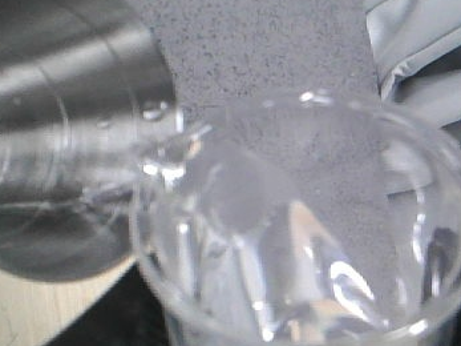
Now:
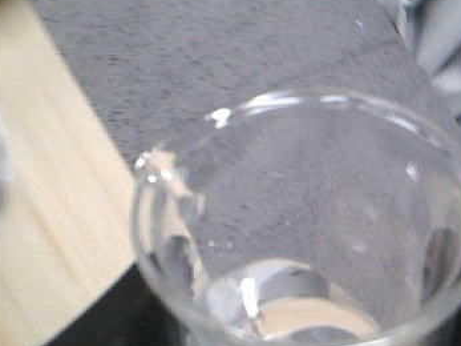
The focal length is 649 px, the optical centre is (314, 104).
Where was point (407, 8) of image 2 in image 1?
[397, 77]
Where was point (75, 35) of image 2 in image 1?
out of view
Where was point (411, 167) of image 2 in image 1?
moved
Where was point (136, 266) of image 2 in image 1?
on the gripper
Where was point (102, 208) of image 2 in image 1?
hidden
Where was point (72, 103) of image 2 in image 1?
hidden
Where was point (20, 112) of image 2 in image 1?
hidden
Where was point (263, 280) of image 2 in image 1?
moved
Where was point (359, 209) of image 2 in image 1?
hidden
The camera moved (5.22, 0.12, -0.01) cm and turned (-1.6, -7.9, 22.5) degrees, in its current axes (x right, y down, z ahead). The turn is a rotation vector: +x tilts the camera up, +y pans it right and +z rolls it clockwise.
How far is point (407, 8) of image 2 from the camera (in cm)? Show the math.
In image 1: (397, 77)
Lens distortion: small
Without the rotation = (397, 77) rotated by (1.6, 7.9, -22.5) degrees = (467, 10)
Disparity in x = 467 - 407 = 60 px
Pixels from centre = 467 - 314 = 153 px
Depth = (focal length * move right - pixels from centre * move ahead) / disparity = (649 * 5.22 - 153 * (-0.01)) / 60 = (3387.78 - (-1.53)) / 60 = 3389.31 / 60 = 56.5 cm
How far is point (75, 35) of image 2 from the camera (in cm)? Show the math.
In image 1: out of view, so can't triangulate
Depth: about 33.9 cm
